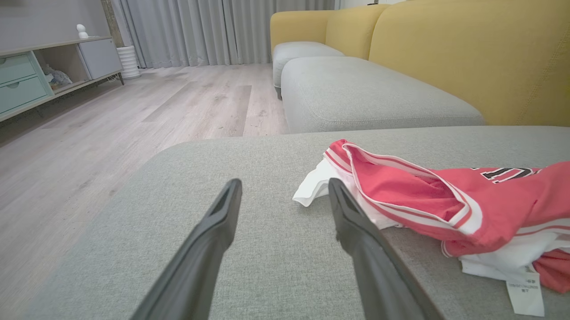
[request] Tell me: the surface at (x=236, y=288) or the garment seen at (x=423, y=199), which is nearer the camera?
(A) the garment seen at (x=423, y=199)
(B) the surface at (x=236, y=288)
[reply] B
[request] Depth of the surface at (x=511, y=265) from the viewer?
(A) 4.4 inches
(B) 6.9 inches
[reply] B
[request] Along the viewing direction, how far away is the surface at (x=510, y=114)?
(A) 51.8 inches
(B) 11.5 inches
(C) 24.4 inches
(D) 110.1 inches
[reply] C
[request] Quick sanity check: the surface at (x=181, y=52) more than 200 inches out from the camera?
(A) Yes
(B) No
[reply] B
